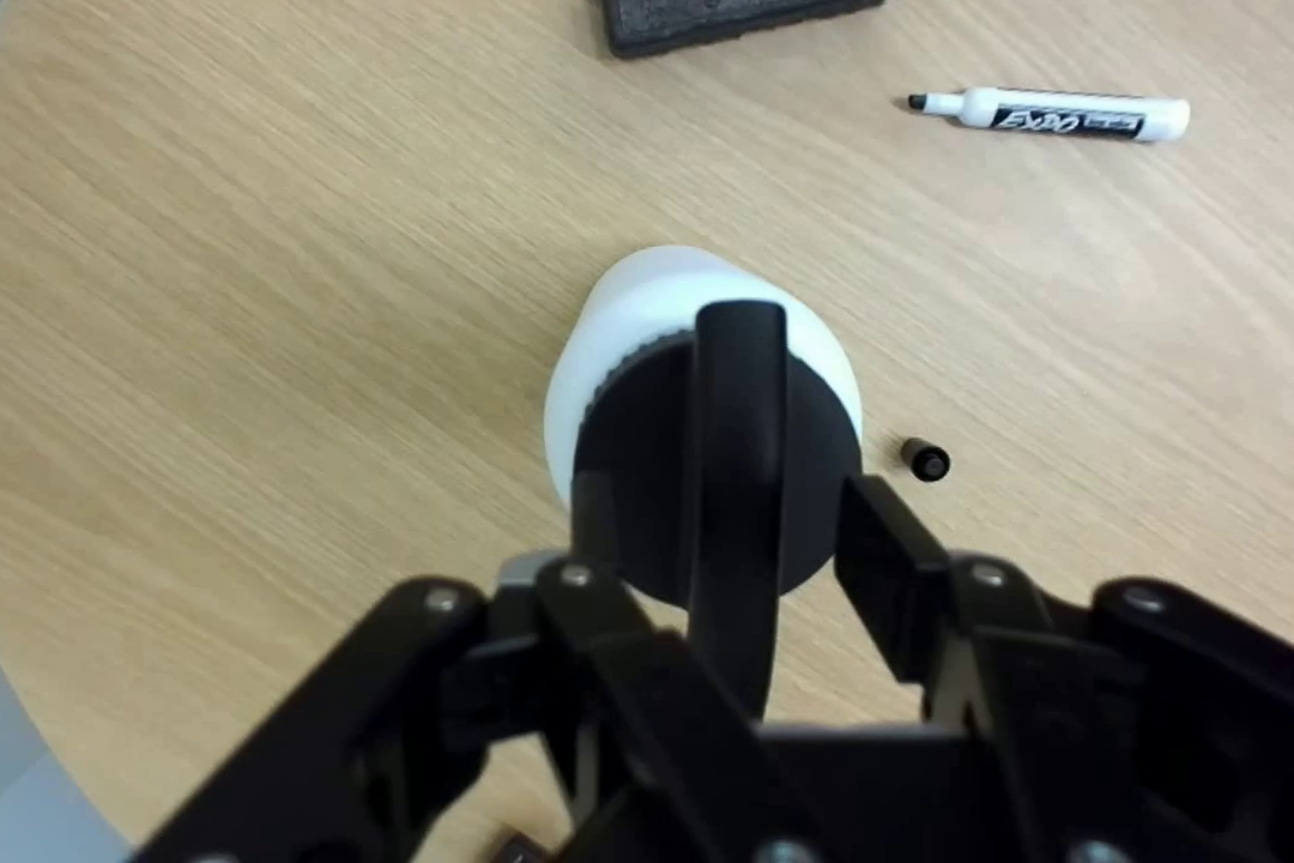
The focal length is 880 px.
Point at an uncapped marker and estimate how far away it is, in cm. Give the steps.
Location: (1047, 115)
Edges: (907, 105), (1189, 123)
Span in pixels = √((1189 − 907)² + (123 − 105)²) = 283 px
Actual span ≈ 11.9 cm
Depth = focal length × actual span ÷ span in pixels = 880 × 11.9 ÷ 283 = 37.0 cm
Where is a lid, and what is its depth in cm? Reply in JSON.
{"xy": [635, 478], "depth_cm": 21.2}
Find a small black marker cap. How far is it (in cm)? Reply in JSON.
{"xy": [925, 460], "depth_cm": 42.1}
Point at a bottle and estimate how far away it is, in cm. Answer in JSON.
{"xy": [617, 319], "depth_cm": 24.1}
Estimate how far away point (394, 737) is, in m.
0.096
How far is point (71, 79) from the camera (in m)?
0.429
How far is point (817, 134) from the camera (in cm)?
41.1
